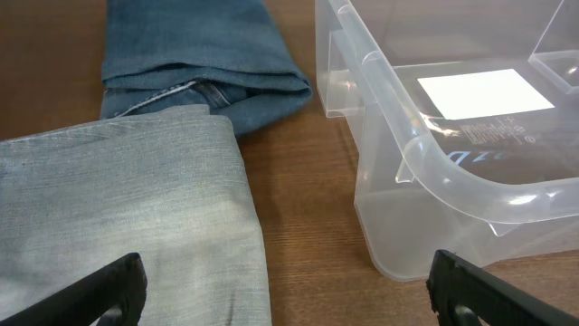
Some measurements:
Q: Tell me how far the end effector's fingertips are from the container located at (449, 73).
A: About 0.355 m.
